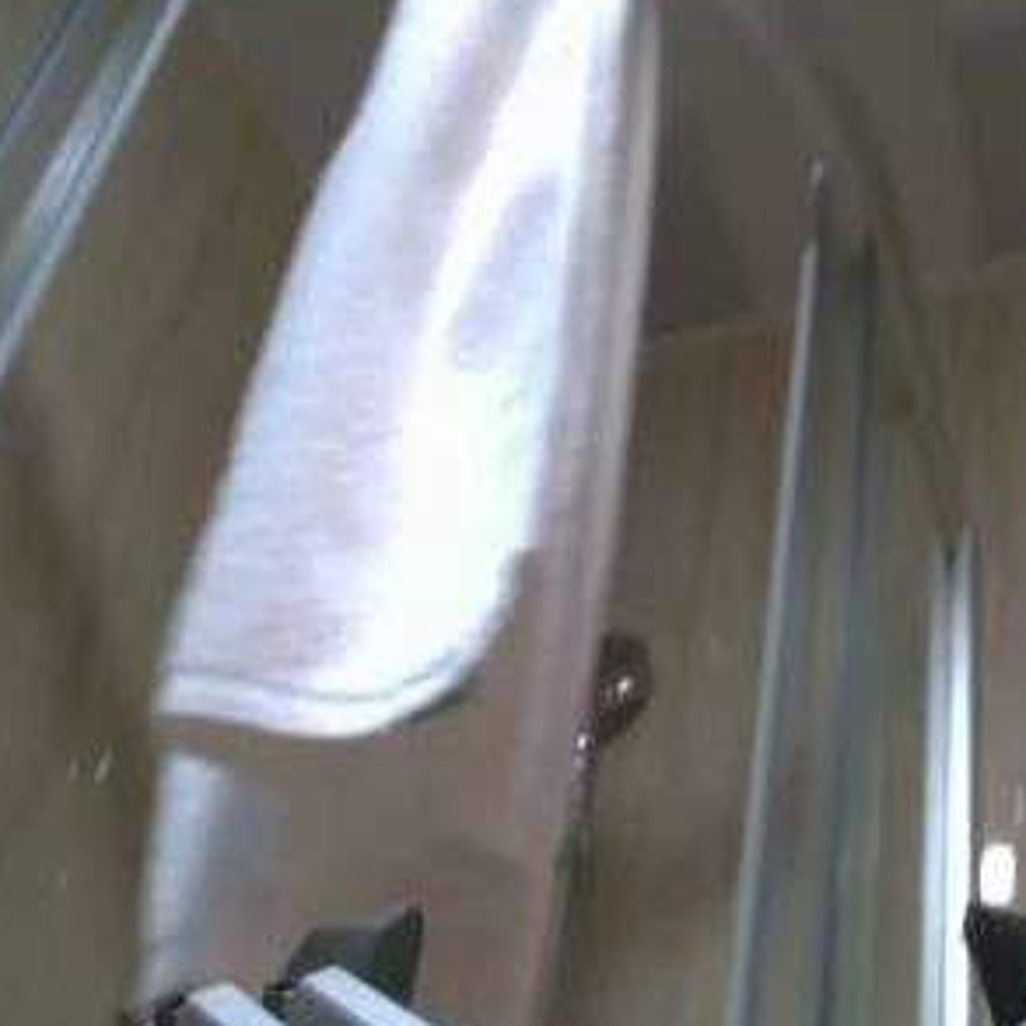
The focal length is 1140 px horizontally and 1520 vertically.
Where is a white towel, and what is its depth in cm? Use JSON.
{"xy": [411, 418], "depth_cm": 49.4}
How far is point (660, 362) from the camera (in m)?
1.636
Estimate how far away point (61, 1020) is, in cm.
115.0
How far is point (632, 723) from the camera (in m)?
1.378
